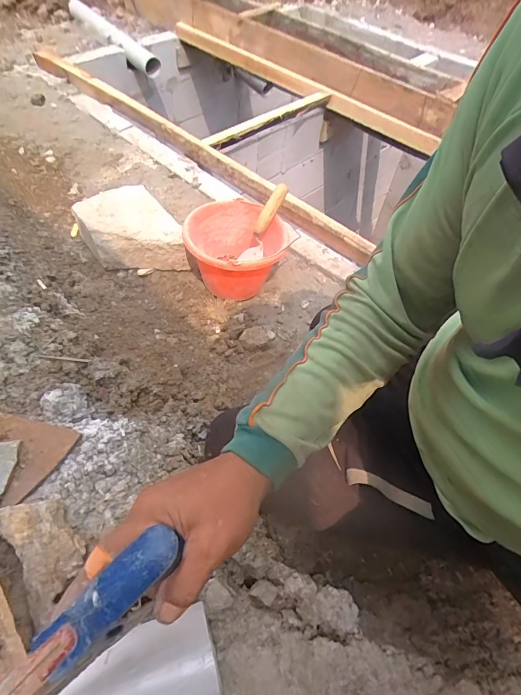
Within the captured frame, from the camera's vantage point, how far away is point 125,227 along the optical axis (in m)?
0.94

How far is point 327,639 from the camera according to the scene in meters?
0.45

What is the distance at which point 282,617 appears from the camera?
453 mm

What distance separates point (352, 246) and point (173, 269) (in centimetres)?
48.6

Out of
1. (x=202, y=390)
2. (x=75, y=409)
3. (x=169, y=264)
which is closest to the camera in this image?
(x=75, y=409)

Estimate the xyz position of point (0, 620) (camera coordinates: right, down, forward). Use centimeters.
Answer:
(-22.1, 23.2, 33.0)

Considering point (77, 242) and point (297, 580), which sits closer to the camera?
point (297, 580)

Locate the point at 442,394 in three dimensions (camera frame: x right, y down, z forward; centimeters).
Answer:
(19.9, 5.2, 42.2)

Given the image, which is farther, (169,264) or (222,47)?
(222,47)

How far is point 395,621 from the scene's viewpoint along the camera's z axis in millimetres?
524

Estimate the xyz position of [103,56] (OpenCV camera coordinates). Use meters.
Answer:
(-0.752, -1.389, 1.850)

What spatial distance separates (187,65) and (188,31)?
175 mm

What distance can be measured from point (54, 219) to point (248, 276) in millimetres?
620

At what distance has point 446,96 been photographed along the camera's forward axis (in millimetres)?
1345

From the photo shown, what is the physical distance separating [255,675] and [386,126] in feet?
5.37

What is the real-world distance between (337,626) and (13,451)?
17.70 inches

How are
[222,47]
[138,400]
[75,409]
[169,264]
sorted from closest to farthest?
[75,409], [138,400], [169,264], [222,47]

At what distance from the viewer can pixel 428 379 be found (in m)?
0.46

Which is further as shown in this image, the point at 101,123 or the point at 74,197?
the point at 101,123

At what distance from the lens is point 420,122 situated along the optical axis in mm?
1395

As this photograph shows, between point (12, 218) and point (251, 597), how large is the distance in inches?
43.40

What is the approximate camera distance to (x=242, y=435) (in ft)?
1.08

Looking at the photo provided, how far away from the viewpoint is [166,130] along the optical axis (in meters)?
1.31
